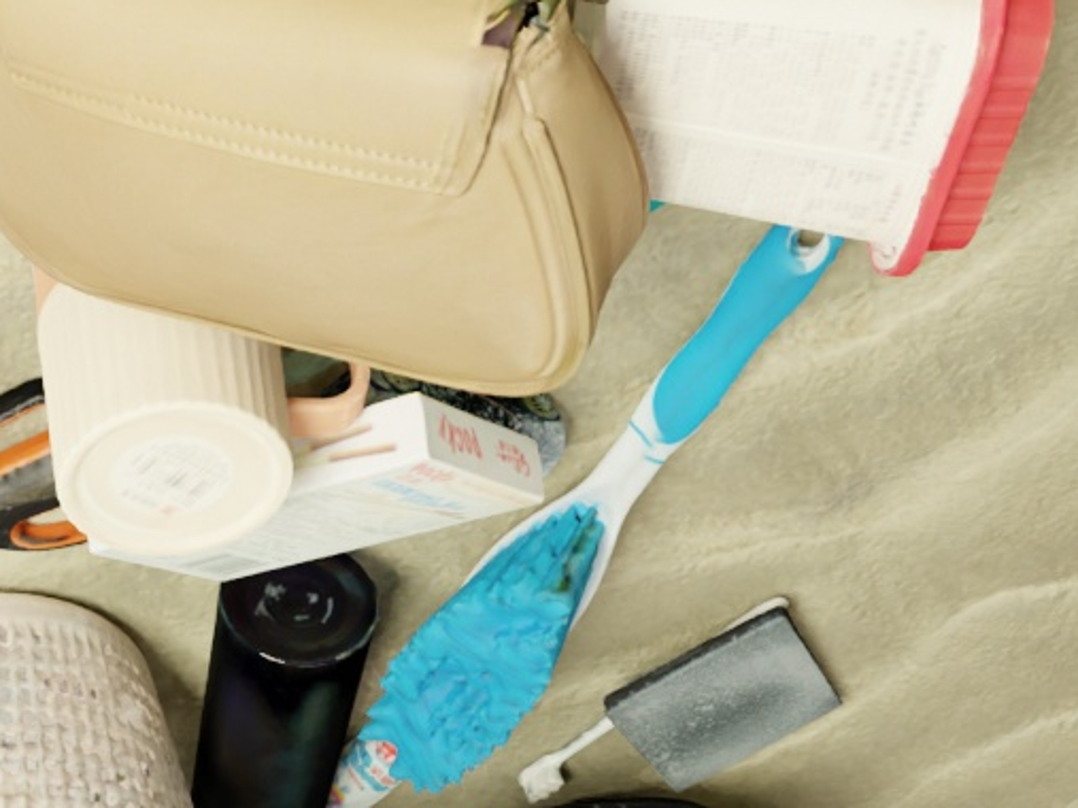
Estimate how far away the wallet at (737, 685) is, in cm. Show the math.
Opposite edges: (635, 750), (813, 653)
True span across the view ≈ 9.8 cm
Span in pixels = √((813 − 635)² + (750 − 653)²) = 203 px
Focal length ≈ 1950 px
Distance from the camera = focal length × true span ÷ span in pixels = 1950 × 9.8 ÷ 203 = 94.1 cm
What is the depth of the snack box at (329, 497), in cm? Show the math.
Opposite edges: (89, 548), (533, 440)
True span across the view ≈ 17.3 cm
Span in pixels = √((533 − 89)² + (548 − 440)²) = 457 px
Distance from the camera = focal length × true span ÷ span in pixels = 1950 × 17.3 ÷ 457 = 73.8 cm
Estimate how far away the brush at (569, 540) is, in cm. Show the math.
Opposite edges: (838, 249), (367, 788)
True span across the view ≈ 29.2 cm
Span in pixels = √((838 − 367)² + (788 − 249)²) = 716 px
Distance from the camera = focal length × true span ÷ span in pixels = 1950 × 29.2 ÷ 716 = 79.5 cm
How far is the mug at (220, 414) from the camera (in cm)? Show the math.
Opposite edges: (48, 405), (365, 405)
True span across the view ≈ 10.9 cm
Span in pixels = 365 − 48 = 317 px
Distance from the camera = focal length × true span ÷ span in pixels = 1950 × 10.9 ÷ 317 = 67.1 cm
